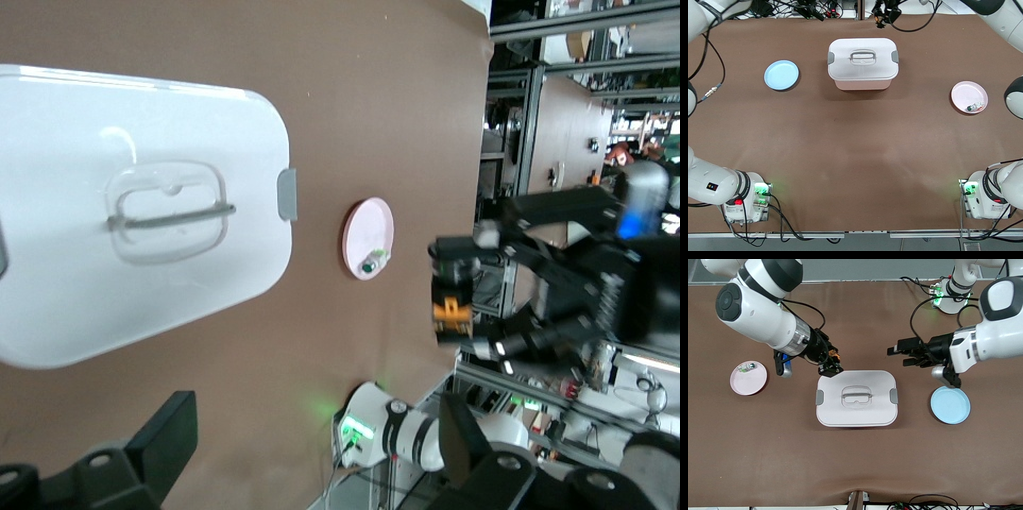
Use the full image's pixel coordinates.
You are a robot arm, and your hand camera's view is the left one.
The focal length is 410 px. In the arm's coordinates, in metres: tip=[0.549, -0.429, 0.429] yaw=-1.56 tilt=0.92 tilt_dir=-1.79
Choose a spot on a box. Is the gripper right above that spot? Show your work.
Box: pixel (127, 202)
Where the gripper would land: (60, 284)
Gap right in the image ~ 0.063 m
Gap up in the image ~ 0.059 m
Image right, in the arm's axes = (cos(yaw), sin(yaw)) = (cos(-1.56), sin(-1.56)) = (0.011, -1.000)
Image up, in the arm's axes = (-sin(yaw), cos(yaw)) = (1.000, 0.011)
Move = gap right * image right + gap up * image up = 0.063 * (0.011, -1.000) + 0.059 * (1.000, 0.011) = (0.060, -0.062) m
Target = tip + move = (0.549, -0.429) + (0.060, -0.062) = (0.609, -0.491) m
Distance to move = sqrt(0.060**2 + (-0.062)**2) = 0.086 m
Lined up (within 0.02 m)? 0.086 >= 0.02, so no
